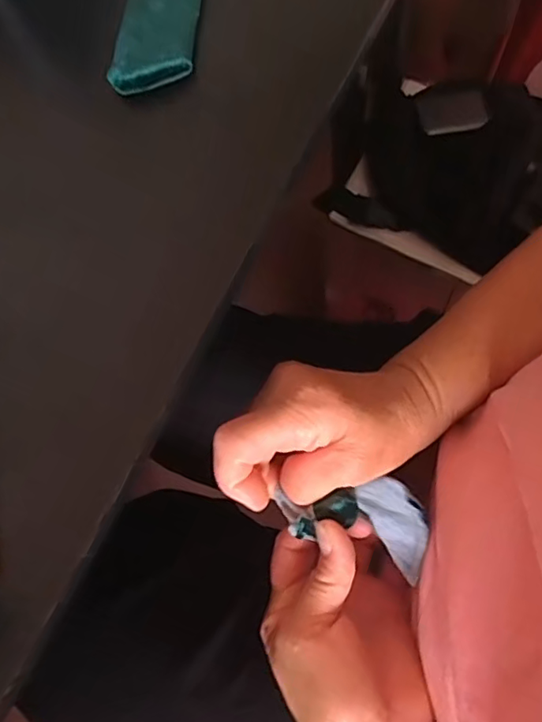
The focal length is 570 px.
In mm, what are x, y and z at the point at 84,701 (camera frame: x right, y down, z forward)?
(-115, 214, 369)

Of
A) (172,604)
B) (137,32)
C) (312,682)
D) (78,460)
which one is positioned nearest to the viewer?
(312,682)

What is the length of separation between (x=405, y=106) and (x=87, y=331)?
1.527 feet

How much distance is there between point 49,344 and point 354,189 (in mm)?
420

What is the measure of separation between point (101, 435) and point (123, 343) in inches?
1.91

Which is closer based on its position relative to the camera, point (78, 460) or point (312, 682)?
point (312, 682)

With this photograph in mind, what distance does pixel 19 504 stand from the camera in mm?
277

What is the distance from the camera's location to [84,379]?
30.2cm

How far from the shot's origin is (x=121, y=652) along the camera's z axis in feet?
1.234

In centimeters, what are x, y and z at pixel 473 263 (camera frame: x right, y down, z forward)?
(21.8, -10.5, 58.6)

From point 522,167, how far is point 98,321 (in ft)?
1.560

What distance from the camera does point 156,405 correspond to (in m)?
0.307

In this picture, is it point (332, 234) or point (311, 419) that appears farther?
point (332, 234)

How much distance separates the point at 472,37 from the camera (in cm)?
125.6

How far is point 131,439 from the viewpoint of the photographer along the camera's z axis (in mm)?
301

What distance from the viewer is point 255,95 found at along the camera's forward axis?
1.099ft

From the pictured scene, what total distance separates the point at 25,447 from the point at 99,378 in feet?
0.155

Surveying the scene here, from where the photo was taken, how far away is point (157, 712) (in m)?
0.358

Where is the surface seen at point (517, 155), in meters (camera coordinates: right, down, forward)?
(0.260, -0.215, 0.571)

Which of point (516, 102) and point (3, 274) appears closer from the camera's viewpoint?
point (3, 274)

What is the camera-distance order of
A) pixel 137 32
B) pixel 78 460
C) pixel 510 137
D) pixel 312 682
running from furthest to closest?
pixel 510 137 > pixel 137 32 > pixel 78 460 > pixel 312 682

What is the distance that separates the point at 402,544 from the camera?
305 mm

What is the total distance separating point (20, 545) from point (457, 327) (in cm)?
24.8
